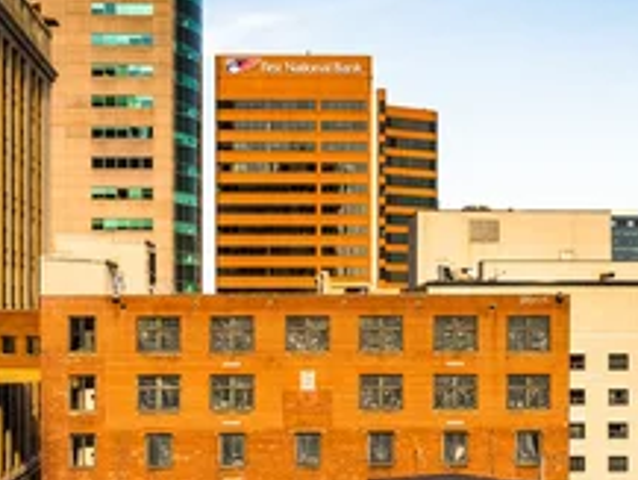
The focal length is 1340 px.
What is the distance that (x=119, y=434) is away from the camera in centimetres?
6792

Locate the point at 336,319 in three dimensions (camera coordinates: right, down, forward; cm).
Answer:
(94, 410, 6967)

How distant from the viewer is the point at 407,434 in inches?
2735

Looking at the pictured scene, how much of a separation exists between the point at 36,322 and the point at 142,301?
13.5 metres

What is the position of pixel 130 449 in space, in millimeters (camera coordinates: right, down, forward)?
(-9366, 10406, 67867)

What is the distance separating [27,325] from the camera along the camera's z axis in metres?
79.9

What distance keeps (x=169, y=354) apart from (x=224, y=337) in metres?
2.95

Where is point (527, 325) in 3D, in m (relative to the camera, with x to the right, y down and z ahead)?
(11.06, 4.50, 70.76)

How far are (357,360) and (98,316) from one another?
13.4 m

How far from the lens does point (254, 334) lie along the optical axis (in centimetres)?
6923

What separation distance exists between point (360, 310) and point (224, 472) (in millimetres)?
10664

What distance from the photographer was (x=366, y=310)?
69725mm

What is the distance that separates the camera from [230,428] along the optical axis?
68463mm

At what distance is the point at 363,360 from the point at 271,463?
697 cm

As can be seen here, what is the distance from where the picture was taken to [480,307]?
70.6 m

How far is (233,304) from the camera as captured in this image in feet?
227

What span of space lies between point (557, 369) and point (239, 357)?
1672 centimetres

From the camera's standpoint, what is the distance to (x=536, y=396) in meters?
70.6
